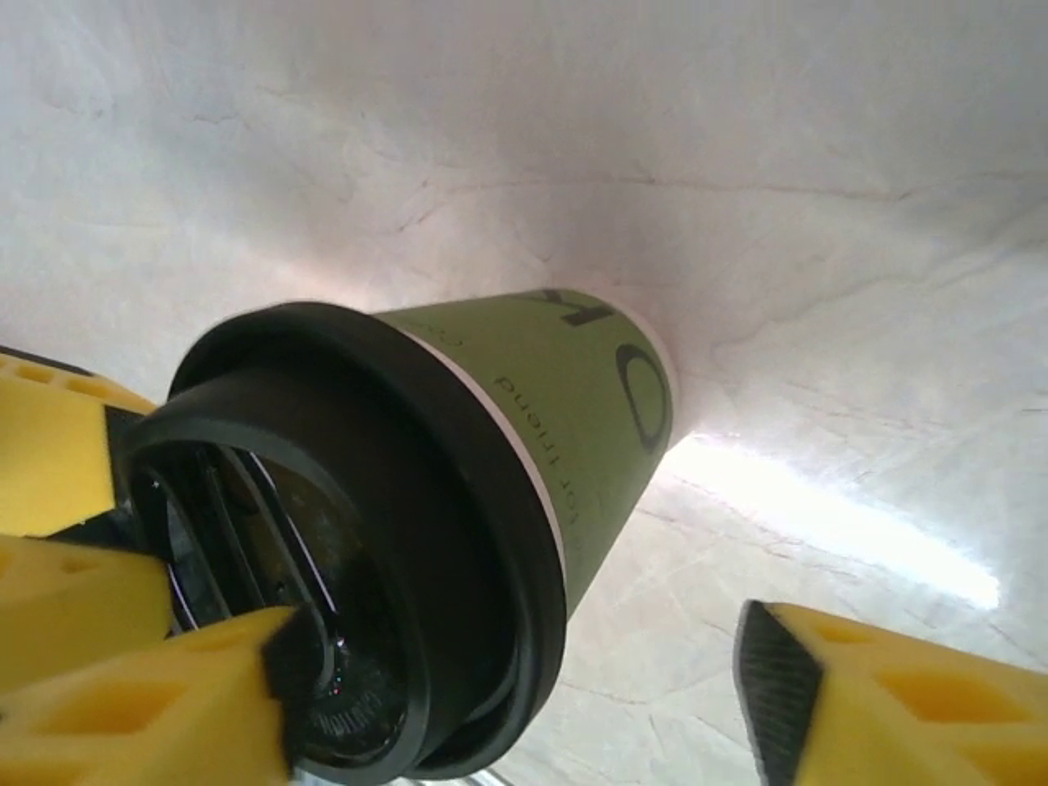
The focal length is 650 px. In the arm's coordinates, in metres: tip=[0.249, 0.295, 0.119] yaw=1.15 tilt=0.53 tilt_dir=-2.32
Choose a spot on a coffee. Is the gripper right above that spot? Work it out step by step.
Coffee: pixel (557, 393)
Where the gripper would land: (526, 637)
Gap right in the image: about -0.010 m, after correcting for the viewing angle (in raw pixels, the point is right of the landing spot)
Gap up in the image: about 0.027 m
Image right, in the arm's axes = (cos(yaw), sin(yaw)) = (cos(1.15), sin(1.15)) = (0.408, 0.913)
Image up, in the arm's axes = (-sin(yaw), cos(yaw)) = (-0.913, 0.408)
Move = gap right * image right + gap up * image up = -0.010 * (0.408, 0.913) + 0.027 * (-0.913, 0.408) = (-0.029, 0.002) m
Target = tip + move = (0.249, 0.295) + (-0.029, 0.002) = (0.220, 0.297) m
Distance to move = sqrt((-0.029)^2 + 0.002^2) = 0.029 m
Lined up (within 0.02 m)? 0.029 >= 0.02, so no
